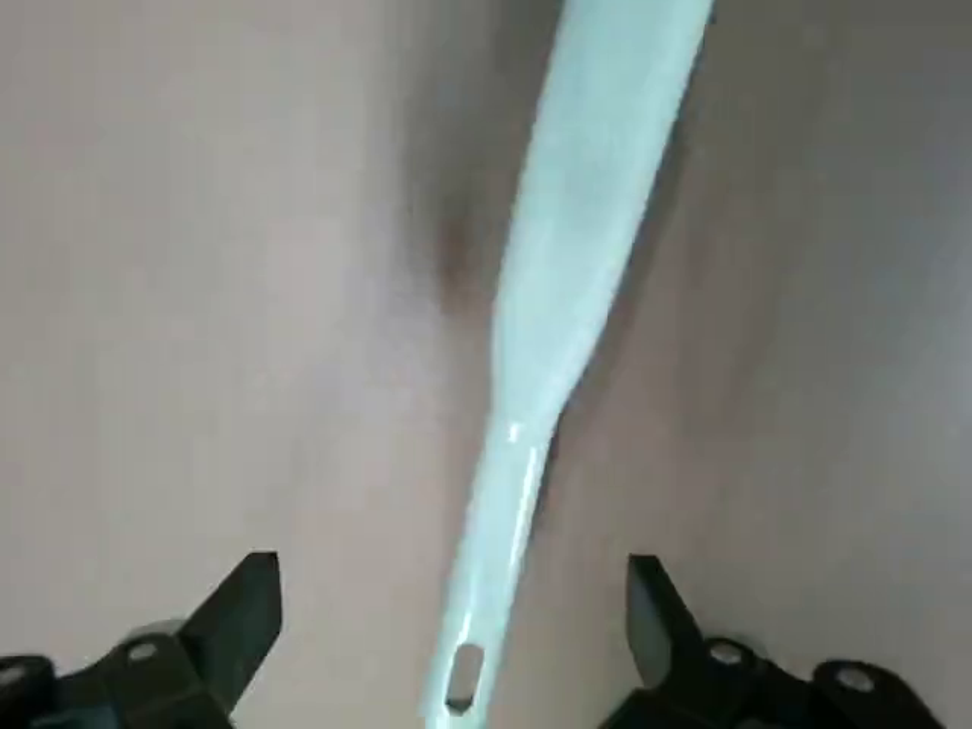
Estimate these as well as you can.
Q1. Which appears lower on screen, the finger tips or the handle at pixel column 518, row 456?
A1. the finger tips

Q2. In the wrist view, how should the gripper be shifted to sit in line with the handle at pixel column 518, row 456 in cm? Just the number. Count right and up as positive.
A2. [1.8, 1.4]

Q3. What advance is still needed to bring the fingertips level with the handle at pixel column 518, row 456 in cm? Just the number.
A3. 5.7

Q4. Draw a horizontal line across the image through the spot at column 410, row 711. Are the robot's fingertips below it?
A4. no

